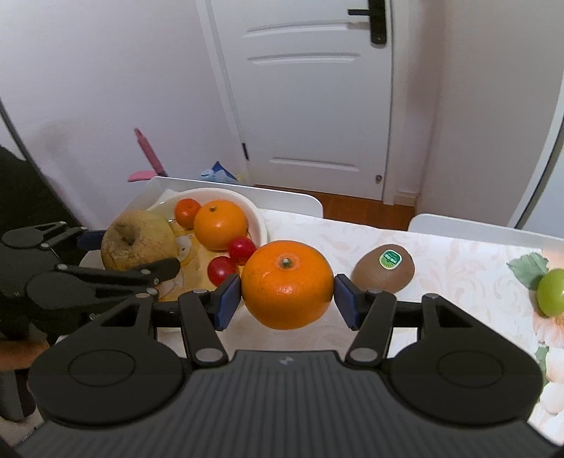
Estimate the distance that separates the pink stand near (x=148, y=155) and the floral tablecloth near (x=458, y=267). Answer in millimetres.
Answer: Roughly 571 millimetres in a straight line.
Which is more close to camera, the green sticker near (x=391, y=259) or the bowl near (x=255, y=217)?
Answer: The closer one is the green sticker.
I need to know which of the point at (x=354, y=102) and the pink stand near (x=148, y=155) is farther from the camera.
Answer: The point at (x=354, y=102) is the more distant one.
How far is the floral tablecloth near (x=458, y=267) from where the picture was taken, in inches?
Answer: The camera is 9.5 inches from the floral tablecloth near (x=458, y=267).
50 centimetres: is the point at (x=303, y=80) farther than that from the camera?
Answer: Yes
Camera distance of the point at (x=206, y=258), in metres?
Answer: 0.293 metres.
